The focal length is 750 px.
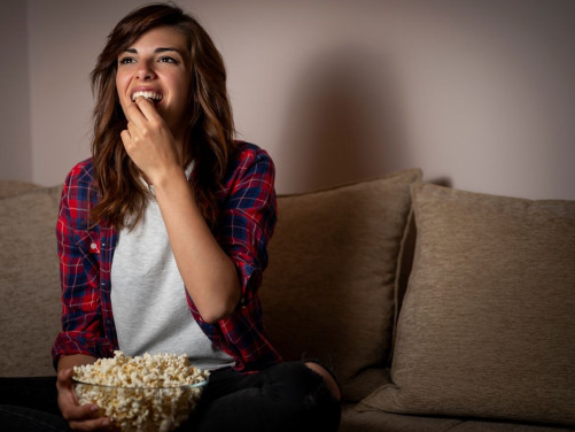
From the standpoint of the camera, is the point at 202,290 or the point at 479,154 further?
the point at 479,154

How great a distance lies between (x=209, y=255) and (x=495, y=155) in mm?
1001

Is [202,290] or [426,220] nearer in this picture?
[202,290]

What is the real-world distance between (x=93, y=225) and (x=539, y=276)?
0.96 meters

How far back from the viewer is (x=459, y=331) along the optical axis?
1654 millimetres

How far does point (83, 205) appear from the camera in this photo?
5.49 feet

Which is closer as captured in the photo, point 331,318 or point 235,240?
point 235,240

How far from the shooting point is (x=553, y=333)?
1.59 m

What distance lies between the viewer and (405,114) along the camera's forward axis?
218 centimetres

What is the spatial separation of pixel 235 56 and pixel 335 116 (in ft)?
1.26

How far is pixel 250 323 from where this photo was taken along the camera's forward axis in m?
1.54

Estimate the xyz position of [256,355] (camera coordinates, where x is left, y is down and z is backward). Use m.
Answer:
(0.06, 0.29, -1.55)

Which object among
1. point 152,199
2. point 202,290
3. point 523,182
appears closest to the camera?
point 202,290

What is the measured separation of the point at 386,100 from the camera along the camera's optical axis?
2.20 meters

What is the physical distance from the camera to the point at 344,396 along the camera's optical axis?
6.04ft

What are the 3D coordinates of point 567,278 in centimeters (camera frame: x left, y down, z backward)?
(-59, 13, -161)

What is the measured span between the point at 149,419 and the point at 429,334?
0.73m

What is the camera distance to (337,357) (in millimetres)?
1845

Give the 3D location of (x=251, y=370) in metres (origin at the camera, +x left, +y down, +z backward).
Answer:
(0.07, 0.32, -1.57)

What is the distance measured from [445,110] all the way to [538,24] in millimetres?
330

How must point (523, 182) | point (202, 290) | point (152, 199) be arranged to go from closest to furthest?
point (202, 290)
point (152, 199)
point (523, 182)

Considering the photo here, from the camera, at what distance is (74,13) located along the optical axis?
8.54ft

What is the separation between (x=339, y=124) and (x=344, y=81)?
131 millimetres
